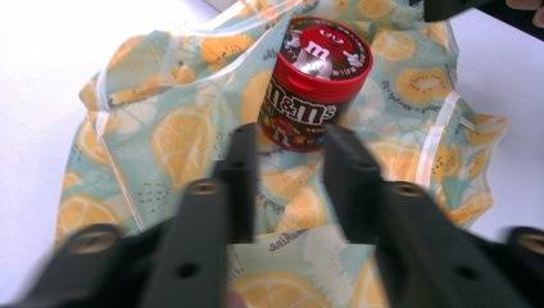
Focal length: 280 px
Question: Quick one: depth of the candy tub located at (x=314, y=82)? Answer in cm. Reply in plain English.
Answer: Maybe 15.6 centimeters.

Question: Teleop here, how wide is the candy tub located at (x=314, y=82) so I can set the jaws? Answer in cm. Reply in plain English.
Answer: I'd say 5.1 centimeters.

